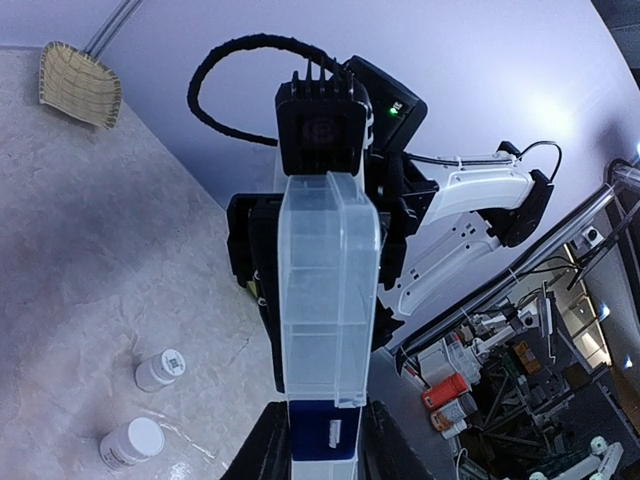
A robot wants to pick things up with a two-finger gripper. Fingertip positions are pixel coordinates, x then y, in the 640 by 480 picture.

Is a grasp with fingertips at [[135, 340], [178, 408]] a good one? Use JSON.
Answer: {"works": true}

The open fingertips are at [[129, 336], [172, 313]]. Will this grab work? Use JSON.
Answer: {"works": false, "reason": "misses"}

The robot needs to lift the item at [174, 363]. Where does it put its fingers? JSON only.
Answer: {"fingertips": [[138, 352], [173, 395]]}

